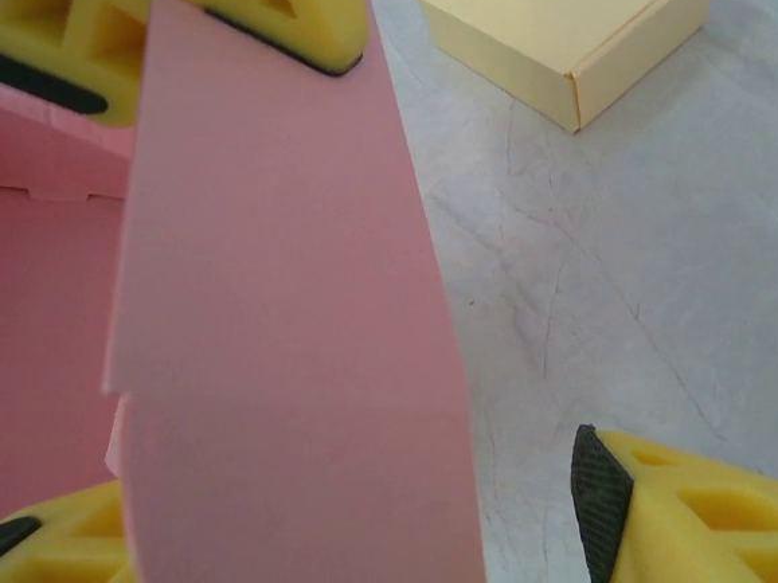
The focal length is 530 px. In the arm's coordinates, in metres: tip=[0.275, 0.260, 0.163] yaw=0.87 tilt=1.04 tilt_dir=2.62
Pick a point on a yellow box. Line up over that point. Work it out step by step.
Yellow box: at (562, 19)
Going straight down, the gripper lands at: (432, 461)
Error right in the image ≈ 0.049 m
Error up in the image ≈ 0.254 m
Image right, in the arm's axes = (cos(yaw), sin(yaw)) = (cos(0.87), sin(0.87)) = (0.645, 0.764)
Image up, in the arm's axes = (-sin(yaw), cos(yaw)) = (-0.764, 0.645)
Move = error right × image right + error up × image up = 0.049 × (0.645, 0.764) + 0.254 × (-0.764, 0.645) = (-0.162, 0.201) m
New position = tip + move = (0.275, 0.260) + (-0.162, 0.201) = (0.113, 0.461) m
Length of the move = √((-0.162)² + 0.201²) = 0.258 m
Lined up to begin with (within 0.02 m)? 0.258 ≥ 0.02, so no
